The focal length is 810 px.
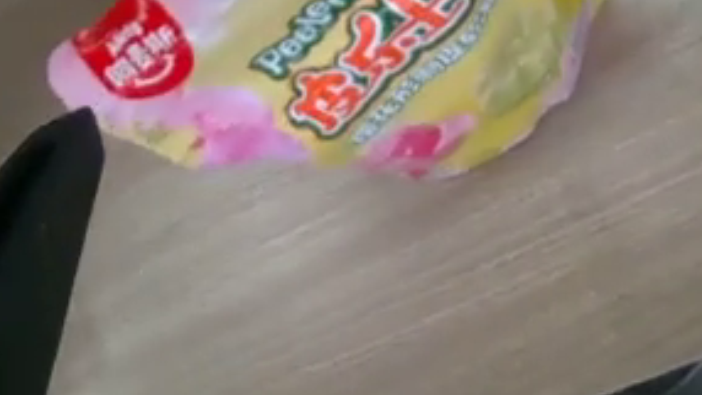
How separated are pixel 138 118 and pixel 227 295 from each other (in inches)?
8.34

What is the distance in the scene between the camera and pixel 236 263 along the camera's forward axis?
466 mm

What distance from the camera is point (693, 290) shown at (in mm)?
364

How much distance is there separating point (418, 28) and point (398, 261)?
7.18 inches

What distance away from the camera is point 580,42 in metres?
0.370

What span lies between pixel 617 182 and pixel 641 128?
2.8cm

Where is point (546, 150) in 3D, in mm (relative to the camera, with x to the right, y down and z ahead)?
(96, -23, 394)

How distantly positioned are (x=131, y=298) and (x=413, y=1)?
12.32 inches

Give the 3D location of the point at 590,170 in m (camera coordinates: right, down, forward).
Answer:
(0.115, -0.013, 0.384)

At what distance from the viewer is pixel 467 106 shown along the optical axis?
0.325 m

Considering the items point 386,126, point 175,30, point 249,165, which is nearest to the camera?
point 175,30

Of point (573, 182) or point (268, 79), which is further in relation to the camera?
point (573, 182)

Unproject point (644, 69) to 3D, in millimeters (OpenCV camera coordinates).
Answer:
(138, -61, 376)

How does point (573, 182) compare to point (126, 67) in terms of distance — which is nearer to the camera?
point (126, 67)

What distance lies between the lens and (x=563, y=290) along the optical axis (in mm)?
389

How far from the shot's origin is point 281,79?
0.910ft

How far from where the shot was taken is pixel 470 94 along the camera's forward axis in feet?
1.034

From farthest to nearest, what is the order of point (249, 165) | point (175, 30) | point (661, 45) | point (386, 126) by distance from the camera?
point (249, 165)
point (661, 45)
point (386, 126)
point (175, 30)

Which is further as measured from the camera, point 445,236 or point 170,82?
point 445,236

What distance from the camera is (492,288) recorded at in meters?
0.404

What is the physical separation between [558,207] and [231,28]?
0.671 ft

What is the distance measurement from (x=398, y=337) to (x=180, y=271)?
0.143 m

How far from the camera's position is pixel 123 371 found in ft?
1.634
